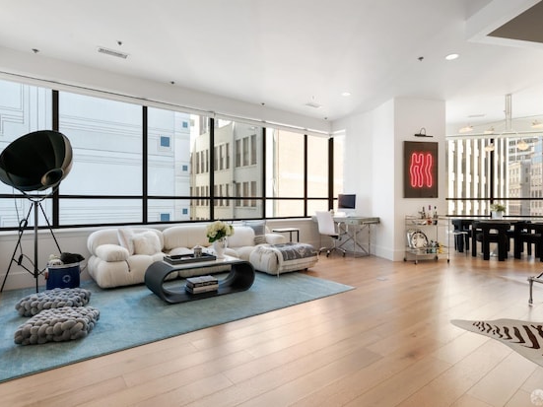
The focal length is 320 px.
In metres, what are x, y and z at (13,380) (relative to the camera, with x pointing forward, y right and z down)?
(2.12, -1.67, 1.15)

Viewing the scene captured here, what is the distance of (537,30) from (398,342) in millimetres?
3867

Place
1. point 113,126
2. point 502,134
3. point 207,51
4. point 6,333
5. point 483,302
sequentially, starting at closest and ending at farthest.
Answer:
point 6,333 < point 483,302 < point 207,51 < point 113,126 < point 502,134

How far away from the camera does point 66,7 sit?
3420mm

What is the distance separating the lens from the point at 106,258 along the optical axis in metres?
4.18

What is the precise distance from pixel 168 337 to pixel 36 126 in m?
4.00

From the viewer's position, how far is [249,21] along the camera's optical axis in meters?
3.59

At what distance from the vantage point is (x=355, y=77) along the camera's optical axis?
16.9 feet

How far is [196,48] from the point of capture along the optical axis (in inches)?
168

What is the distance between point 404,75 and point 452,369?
14.4 ft

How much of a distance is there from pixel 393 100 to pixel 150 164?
4.76 meters

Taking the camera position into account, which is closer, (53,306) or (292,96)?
(53,306)

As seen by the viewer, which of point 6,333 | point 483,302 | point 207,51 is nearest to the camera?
point 6,333

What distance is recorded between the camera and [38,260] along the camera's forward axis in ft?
14.8

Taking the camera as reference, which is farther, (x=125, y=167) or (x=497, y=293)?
(x=125, y=167)

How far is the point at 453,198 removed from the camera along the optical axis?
324 inches

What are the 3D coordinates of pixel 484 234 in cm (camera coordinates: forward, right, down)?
(631, 432, 62)

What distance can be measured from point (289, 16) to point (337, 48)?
3.25 feet

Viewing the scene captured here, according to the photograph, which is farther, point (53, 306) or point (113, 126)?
point (113, 126)

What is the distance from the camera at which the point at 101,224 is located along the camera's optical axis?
5145mm

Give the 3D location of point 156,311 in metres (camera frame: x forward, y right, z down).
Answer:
(3.36, -1.20, 1.13)

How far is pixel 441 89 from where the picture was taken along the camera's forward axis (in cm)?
562

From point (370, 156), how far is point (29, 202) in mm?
6157
